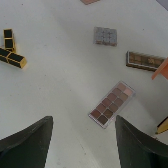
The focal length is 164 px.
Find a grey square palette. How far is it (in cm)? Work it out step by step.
Pixel: (106, 36)
Edge pixels: (93, 35), (117, 38)
Apparent span = √((117 − 93)² + (38 − 35)²) = 24 px
Real span ≈ 7.2 cm
Distance from the camera = focal length × real span / apparent span = 164 × 7.2 / 24 = 49.2 cm
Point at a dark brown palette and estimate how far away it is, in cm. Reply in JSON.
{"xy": [145, 61], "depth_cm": 46.9}
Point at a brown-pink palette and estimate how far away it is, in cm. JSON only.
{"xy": [112, 104], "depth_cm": 38.9}
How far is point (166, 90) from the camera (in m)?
0.44
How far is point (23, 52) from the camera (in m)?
0.43
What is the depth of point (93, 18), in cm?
53.9
